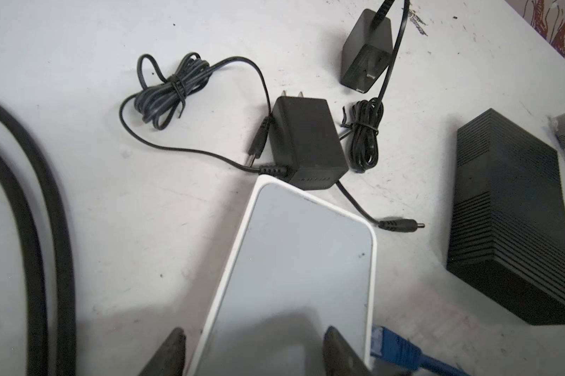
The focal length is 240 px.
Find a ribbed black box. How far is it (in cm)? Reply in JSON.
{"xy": [509, 216], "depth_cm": 15.1}
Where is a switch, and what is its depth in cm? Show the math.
Pixel: (296, 260)
Endpoints: (215, 295), (370, 352)
Size in pixels = sqrt((370 - 215)**2 + (352 - 295)**2) = 165 px
Physical size ~ 7.0 cm
Depth = focal length * physical size / size in pixels = 240 * 7.0 / 165 = 10.2 cm
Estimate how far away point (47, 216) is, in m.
0.11
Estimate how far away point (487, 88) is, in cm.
26.8
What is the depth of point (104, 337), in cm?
9.8
